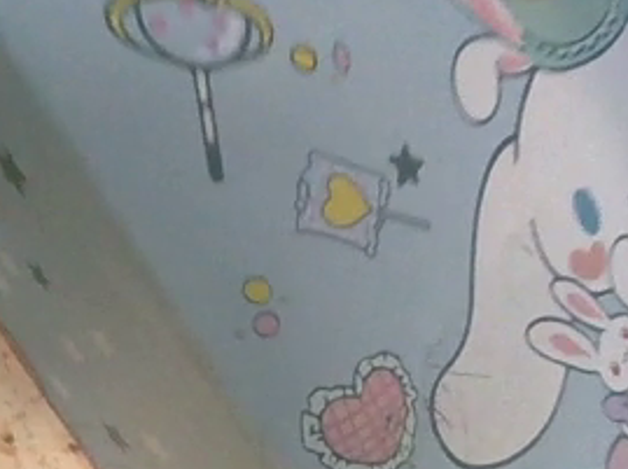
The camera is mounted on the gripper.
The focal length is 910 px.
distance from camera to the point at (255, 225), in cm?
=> Depth: 11.0 centimeters.
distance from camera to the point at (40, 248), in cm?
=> Depth: 12.2 centimeters.
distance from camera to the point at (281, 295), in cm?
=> Depth: 11.1 centimeters.
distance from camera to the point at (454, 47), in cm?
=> Depth: 13.4 centimeters.
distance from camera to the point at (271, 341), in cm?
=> Depth: 10.9 centimeters.
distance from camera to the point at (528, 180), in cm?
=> Depth: 14.1 centimeters.
